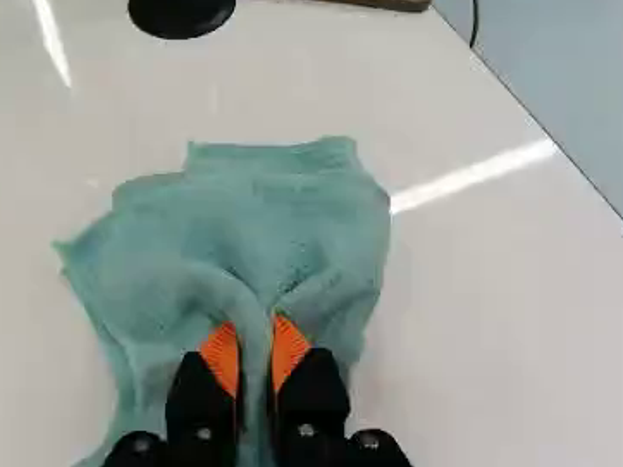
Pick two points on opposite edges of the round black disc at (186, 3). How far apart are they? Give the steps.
Real size ~ 8.8 cm
Edges: (129, 3), (234, 3)
Apparent size = 234 - 129 = 105 px
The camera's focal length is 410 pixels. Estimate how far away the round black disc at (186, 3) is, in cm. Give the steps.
Distance = focal length * real size / apparent size = 410 * 8.8 / 105 = 34.4 cm
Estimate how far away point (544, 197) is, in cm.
26.6
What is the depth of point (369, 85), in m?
0.306
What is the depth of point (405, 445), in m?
0.209
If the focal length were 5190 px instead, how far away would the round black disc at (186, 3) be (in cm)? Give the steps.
Distance = focal length * real size / apparent size = 5190 * 8.8 / 105 = 435.0 cm
